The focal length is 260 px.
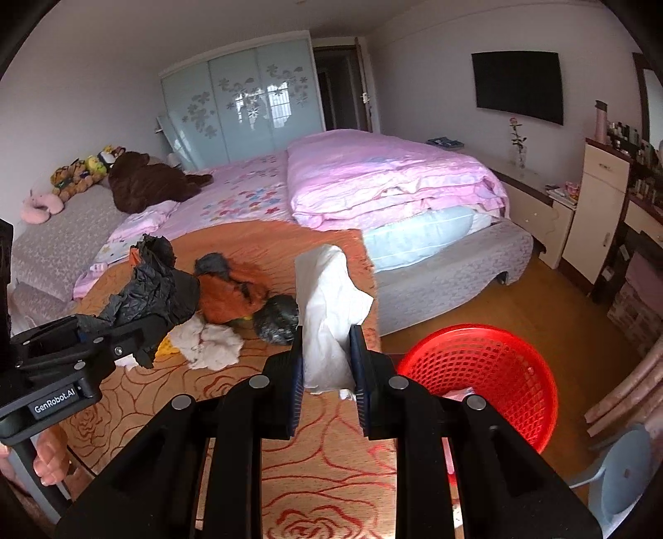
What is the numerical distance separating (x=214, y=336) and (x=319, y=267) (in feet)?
0.563

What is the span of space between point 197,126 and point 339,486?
13.087 feet

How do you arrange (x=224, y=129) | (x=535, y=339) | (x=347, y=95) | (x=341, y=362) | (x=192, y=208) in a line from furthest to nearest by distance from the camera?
(x=347, y=95), (x=224, y=129), (x=192, y=208), (x=535, y=339), (x=341, y=362)

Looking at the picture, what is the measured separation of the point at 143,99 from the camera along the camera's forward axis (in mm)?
1951

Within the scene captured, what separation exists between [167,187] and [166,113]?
2.459 meters

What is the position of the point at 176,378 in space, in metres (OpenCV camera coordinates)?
(-0.167, 0.115, 0.227)

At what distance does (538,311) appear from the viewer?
874 millimetres

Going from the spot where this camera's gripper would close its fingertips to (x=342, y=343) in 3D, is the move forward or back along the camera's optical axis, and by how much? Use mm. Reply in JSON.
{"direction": "back", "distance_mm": 27}

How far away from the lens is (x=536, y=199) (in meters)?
1.070

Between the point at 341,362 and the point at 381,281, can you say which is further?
the point at 381,281

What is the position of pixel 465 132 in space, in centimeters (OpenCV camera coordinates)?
(132.4, -136.0, 194.3)

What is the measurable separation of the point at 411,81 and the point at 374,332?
11.229 ft

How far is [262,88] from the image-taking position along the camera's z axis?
9.184 ft

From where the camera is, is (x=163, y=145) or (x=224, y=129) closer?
(x=163, y=145)

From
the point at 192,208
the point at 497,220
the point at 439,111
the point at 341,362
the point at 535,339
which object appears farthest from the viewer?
the point at 439,111

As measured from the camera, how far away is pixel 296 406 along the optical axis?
7.4 centimetres

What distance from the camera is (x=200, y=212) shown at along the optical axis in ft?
3.675

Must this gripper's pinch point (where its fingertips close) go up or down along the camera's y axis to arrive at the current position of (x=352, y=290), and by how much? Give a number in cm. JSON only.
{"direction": "up", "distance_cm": 2.9}

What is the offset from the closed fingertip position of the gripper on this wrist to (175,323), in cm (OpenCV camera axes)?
(-10.4, -0.3, 1.7)

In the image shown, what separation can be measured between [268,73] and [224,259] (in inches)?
148.26

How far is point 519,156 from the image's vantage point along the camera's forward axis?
4.261ft

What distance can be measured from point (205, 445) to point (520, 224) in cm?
178.0

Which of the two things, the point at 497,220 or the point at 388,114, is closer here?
the point at 497,220

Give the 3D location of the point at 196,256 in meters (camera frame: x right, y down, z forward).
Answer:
(-0.253, -0.032, 0.442)

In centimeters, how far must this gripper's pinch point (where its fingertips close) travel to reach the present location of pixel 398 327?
88.1

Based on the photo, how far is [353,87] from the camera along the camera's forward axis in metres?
3.441

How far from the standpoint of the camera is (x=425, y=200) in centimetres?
82.1
